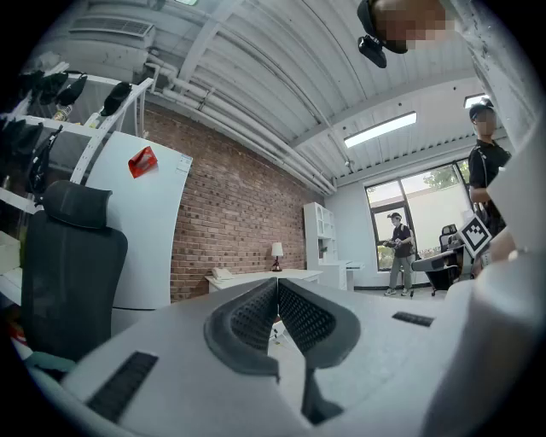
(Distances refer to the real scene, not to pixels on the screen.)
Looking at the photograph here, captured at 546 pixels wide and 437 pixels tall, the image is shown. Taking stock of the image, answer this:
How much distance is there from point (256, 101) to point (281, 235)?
198.5 centimetres

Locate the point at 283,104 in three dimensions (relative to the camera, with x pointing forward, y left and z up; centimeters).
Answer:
(145.7, -12.3, 156.7)

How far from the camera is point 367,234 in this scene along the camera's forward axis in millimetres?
2633

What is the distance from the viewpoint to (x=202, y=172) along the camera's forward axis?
1264mm

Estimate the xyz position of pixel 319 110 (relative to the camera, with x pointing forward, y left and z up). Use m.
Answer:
(1.357, -0.584, 1.398)

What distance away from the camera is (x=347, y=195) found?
312.2cm

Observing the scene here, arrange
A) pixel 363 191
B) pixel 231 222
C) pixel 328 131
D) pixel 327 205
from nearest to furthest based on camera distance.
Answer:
pixel 231 222 → pixel 328 131 → pixel 363 191 → pixel 327 205

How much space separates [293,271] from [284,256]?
0.378 meters

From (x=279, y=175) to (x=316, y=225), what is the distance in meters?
1.122

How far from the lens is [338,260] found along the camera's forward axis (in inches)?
104.98

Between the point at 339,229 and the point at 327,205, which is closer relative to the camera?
the point at 339,229

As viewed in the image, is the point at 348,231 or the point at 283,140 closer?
the point at 283,140

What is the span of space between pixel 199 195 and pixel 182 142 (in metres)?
0.656

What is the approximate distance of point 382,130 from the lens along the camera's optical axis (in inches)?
50.01

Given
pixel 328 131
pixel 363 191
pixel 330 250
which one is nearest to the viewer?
pixel 328 131

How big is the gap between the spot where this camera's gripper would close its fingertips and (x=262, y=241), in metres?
1.614

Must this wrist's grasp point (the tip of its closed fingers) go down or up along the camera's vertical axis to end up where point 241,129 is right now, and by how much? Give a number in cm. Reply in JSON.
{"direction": "up", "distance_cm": 118.1}

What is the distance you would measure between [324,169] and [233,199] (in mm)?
2421

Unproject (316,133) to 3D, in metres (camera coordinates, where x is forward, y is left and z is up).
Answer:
(1.733, -0.647, 1.287)

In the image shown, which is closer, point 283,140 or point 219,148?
point 219,148

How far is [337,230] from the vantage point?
3.088 meters

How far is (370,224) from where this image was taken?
8.574ft

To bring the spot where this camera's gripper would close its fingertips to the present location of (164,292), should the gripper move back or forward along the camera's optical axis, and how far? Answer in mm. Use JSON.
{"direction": "forward", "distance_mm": 323}

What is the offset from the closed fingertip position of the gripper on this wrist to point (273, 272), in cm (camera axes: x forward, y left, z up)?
(140.3, 2.5, -63.0)

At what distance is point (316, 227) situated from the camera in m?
2.234

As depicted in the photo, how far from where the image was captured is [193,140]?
3.988 ft

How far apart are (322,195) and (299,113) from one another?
94.07 inches
